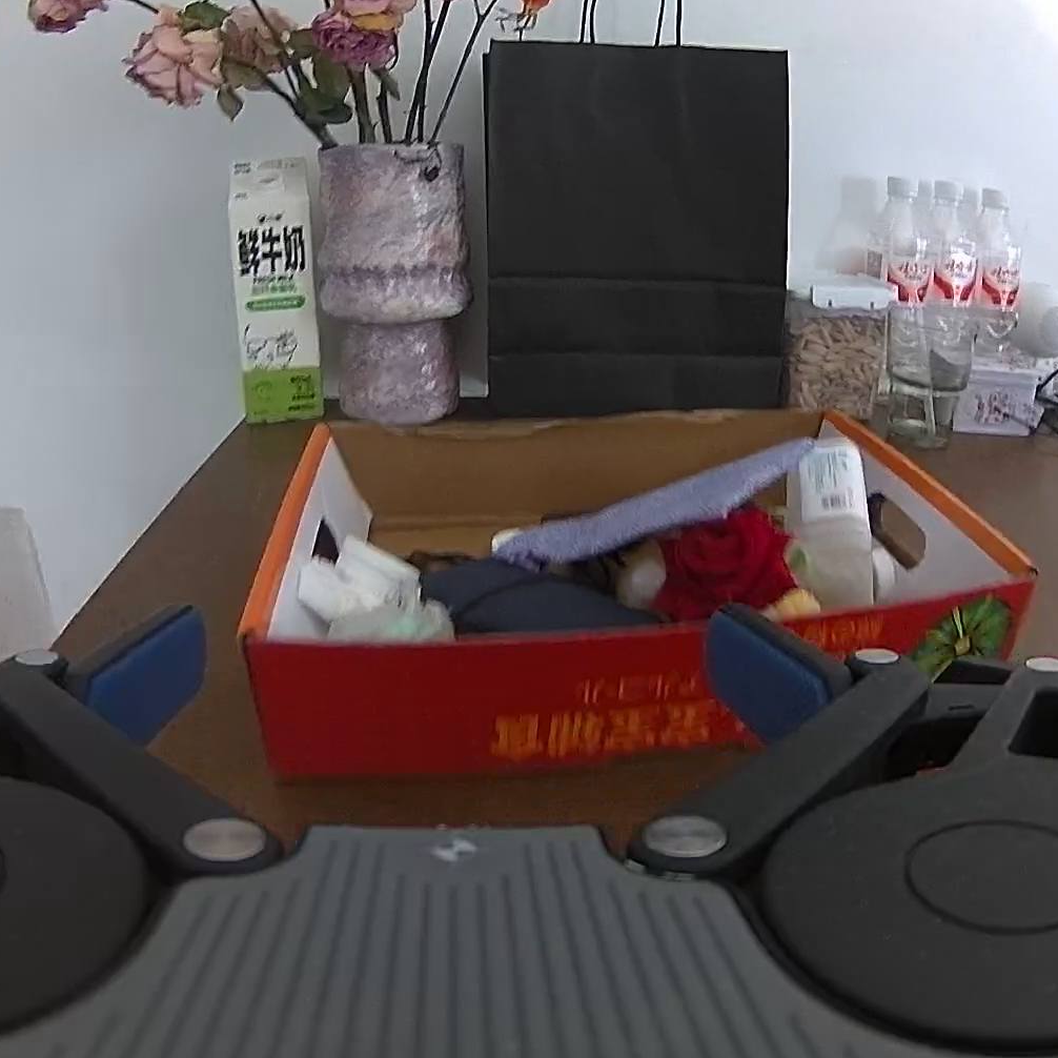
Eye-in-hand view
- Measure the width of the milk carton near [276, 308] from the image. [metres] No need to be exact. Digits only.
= 0.07
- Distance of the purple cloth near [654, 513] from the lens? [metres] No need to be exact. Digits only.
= 0.32
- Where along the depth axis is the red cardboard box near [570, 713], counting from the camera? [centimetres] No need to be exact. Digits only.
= 27
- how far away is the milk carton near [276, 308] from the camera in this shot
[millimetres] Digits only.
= 679
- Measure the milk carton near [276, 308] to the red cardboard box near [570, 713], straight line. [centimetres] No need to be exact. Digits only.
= 50
